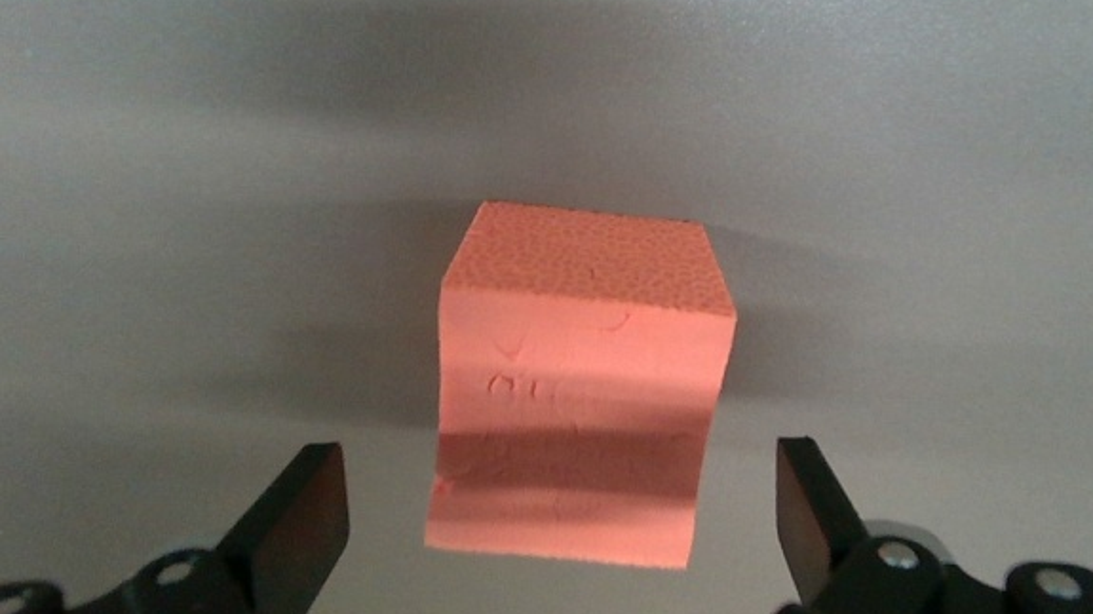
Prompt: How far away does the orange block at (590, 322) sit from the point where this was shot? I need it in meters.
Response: roughly 0.144 meters

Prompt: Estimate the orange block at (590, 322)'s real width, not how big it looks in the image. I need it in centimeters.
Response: roughly 5.5 centimeters

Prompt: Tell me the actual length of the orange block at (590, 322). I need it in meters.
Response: roughly 0.078 meters

